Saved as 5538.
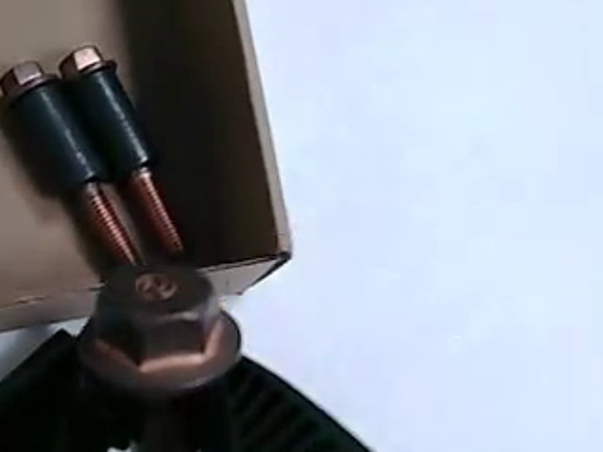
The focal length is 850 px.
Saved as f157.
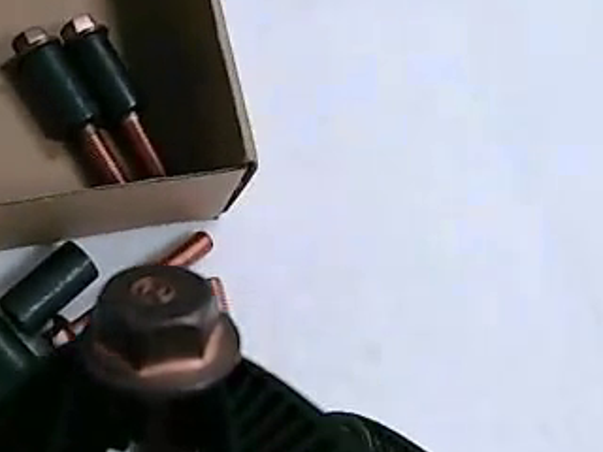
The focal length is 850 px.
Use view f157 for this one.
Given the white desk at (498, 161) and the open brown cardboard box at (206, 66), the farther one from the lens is the white desk.
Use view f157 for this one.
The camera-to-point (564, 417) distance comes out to 37.2 cm.
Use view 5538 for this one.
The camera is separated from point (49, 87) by 28.8 cm.
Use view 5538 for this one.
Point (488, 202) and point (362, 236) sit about 5.4 cm from each other.
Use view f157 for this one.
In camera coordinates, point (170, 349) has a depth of 11.6 cm.
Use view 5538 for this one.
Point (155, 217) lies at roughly 29.5 cm from the camera.
